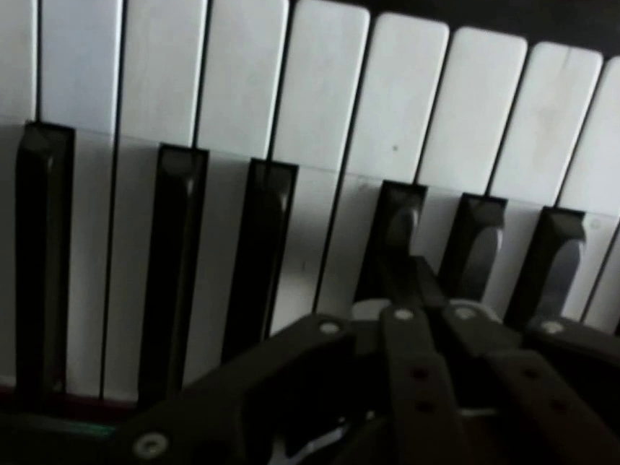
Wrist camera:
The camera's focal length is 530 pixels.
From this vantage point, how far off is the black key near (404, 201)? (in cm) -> 16.9 cm
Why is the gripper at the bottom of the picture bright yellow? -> The gripper isn't bright yellow; it is dark, close to black.
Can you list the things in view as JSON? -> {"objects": ["white piano keys", "black piano keys", "dark gripper with screws"]}
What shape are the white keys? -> Long, narrow rectangles with slightly rounded corners
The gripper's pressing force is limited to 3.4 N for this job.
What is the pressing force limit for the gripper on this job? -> The pressing force is limited to 3.4 N.
